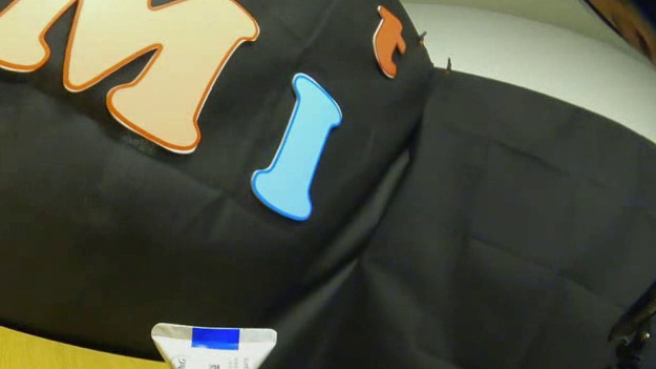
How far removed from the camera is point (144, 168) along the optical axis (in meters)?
0.40

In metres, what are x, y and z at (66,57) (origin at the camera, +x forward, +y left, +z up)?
(0.284, 0.283, 0.192)

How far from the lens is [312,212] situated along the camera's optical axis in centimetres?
73.2

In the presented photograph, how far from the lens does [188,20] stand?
0.42m

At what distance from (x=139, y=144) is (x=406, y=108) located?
0.90m

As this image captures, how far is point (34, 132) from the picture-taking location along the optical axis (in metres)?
0.27

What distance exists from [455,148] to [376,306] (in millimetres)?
605

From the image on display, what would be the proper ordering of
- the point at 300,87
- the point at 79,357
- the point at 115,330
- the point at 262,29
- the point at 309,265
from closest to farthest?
the point at 79,357 → the point at 115,330 → the point at 262,29 → the point at 300,87 → the point at 309,265

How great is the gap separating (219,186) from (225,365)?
1.425 ft

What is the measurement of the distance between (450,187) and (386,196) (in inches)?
8.31

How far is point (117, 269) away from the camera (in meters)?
0.37

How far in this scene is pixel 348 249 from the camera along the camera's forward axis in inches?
35.67

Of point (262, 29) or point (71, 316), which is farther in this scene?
point (262, 29)

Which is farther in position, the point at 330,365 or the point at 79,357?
the point at 330,365

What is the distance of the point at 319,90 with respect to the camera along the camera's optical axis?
701mm

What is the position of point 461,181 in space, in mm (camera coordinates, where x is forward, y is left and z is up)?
(1000, -422, 26)

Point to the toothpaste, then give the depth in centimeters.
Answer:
(213, 360), 10.5 centimeters

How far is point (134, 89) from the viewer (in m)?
0.37
